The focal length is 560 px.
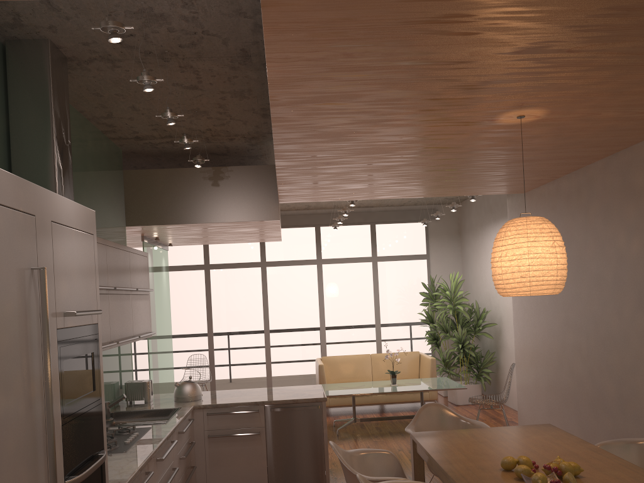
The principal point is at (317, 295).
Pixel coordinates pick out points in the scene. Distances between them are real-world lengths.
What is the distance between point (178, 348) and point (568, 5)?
29.4ft

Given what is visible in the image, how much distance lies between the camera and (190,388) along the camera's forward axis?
5.16 meters

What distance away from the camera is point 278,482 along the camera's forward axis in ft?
16.4

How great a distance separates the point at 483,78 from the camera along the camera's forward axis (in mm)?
2592

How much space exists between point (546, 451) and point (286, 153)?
252 centimetres

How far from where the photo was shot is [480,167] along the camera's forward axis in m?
4.50

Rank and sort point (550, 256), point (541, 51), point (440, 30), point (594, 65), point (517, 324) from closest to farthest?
point (440, 30) → point (541, 51) → point (594, 65) → point (550, 256) → point (517, 324)

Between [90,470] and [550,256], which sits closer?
[90,470]

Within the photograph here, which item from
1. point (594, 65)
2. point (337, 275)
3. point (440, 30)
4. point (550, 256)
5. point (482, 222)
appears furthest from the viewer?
point (337, 275)

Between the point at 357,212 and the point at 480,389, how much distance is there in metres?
3.82

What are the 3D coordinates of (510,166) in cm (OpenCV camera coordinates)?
(157, -105, 453)

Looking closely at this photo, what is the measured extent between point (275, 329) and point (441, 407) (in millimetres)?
5700

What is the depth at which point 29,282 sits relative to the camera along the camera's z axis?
6.36 feet

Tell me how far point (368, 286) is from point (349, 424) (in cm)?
344

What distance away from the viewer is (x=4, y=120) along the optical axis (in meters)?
3.24

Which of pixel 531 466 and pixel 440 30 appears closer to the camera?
pixel 440 30

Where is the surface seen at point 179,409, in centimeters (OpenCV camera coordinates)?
(-119, 98, 478)

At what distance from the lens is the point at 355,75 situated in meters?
2.48

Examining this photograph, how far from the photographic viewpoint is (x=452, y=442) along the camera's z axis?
12.0 feet

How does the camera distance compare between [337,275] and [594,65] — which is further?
[337,275]

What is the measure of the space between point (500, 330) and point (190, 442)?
18.1 ft

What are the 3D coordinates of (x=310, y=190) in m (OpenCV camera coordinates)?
(-0.07, -0.97, 5.13)

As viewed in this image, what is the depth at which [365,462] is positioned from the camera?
389cm
